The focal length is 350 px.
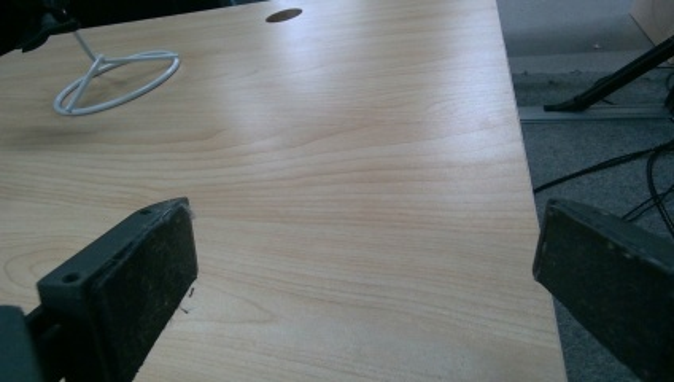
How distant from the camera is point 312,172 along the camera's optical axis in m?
0.202

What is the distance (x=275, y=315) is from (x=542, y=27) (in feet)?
7.004

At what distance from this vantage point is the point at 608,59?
144.5 cm

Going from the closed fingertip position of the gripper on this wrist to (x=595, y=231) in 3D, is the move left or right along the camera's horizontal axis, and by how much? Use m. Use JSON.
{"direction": "right", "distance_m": 0.044}

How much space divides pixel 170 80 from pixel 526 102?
4.538 feet

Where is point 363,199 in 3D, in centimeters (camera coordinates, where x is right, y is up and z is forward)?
(1.4, -0.5, 17.8)

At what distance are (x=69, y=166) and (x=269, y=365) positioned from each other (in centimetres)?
24.4

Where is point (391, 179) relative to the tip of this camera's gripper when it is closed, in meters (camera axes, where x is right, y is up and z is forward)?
(0.021, 0.013, 0.073)

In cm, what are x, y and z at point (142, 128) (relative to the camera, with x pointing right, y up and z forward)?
(-16.3, 5.3, 29.0)

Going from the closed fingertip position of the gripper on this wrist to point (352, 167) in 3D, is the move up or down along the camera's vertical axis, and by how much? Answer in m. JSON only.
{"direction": "up", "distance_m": 0.020}

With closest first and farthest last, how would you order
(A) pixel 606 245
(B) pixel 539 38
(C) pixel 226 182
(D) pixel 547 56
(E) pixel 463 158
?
(A) pixel 606 245 < (E) pixel 463 158 < (C) pixel 226 182 < (D) pixel 547 56 < (B) pixel 539 38

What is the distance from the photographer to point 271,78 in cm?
30.9

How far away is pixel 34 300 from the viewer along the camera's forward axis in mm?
172

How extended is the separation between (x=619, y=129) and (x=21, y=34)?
1501 mm

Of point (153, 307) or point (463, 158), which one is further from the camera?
point (463, 158)

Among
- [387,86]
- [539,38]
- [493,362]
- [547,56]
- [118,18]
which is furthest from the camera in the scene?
[539,38]

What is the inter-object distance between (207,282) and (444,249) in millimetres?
108

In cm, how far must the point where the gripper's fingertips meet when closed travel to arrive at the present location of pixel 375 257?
4.7

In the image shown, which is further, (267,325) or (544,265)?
(267,325)

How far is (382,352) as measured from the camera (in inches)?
4.79

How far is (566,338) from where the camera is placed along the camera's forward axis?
29.33 inches

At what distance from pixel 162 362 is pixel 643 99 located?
162.0 cm

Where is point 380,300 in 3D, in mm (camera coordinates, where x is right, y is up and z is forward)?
(18, -43, 137)

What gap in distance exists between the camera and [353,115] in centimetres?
23.8

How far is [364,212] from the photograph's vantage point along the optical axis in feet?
0.565

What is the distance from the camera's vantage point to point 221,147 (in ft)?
0.791
